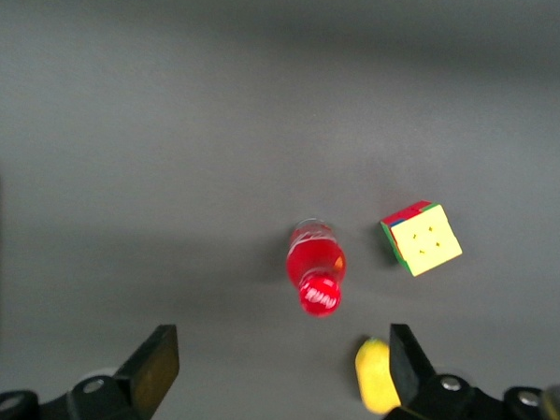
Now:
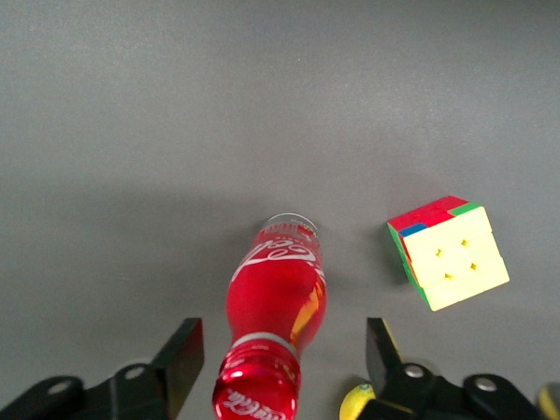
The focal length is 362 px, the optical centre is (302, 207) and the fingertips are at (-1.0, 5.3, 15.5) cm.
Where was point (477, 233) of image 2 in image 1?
[438, 222]
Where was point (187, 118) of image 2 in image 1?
[239, 157]
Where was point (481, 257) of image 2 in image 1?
[442, 238]
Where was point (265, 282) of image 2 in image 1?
[312, 250]
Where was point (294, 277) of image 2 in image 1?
[327, 248]
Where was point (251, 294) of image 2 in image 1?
[306, 255]
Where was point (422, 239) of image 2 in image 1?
[403, 228]
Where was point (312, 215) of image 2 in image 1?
[328, 219]
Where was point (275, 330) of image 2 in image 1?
[324, 266]
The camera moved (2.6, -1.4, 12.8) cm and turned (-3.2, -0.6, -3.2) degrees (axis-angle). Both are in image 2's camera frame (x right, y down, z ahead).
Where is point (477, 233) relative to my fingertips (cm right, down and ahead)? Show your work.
In image 1: (438, 222)
Lens distortion: small
Without the rotation = (438, 222) rotated by (3.2, 0.6, 3.2) degrees = (442, 209)
Parallax in x = 442 - 477 = -35 px
Pixels from centre = 442 - 302 = 140 px
Depth = (focal length * move right - pixels from centre * move ahead) / parallax = (362 * 2.6 - 140 * 12.8) / (-35) = (941.2 - 1792) / (-35) = -850.8 / (-35) = 24.3 cm
Right of the camera = (x - centre x) * depth / focal length = (477 - 302) * 24.3 / 362 = 11.7 cm
Down from the camera = (y - centre y) * depth / focal length = (233 - 207) * 24.3 / 362 = 1.7 cm
Offset = (right, down, depth) - fingertips = (11.7, 1.7, 24.3) - (-1.0, 5.3, 15.5) = (12.7, -3.6, 8.8) cm
If I closed now, would that point be between the fingertips? no
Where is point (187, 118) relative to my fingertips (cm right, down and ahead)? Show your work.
In image 1: (239, 157)
Lens distortion: small
Without the rotation = (239, 157) rotated by (3.2, 0.6, 3.2) degrees = (246, 133)
Parallax in x = 246 - 187 = 59 px
Pixels from centre = 246 - 302 = -56 px
Depth = (focal length * move right - pixels from centre * move ahead) / parallax = (362 * 2.6 - (-56) * 12.8) / 59 = (941.2 - (-716.8)) / 59 = 1658 / 59 = 28.1 cm
Right of the camera = (x - centre x) * depth / focal length = (187 - 302) * 28.1 / 362 = -8.9 cm
Down from the camera = (y - centre y) * depth / focal length = (118 - 207) * 28.1 / 362 = -6.9 cm
Offset = (right, down, depth) - fingertips = (-8.9, -6.9, 28.1) - (-1.0, 5.3, 15.5) = (-7.9, -12.2, 12.6) cm
If I closed now, would that point be between the fingertips? no
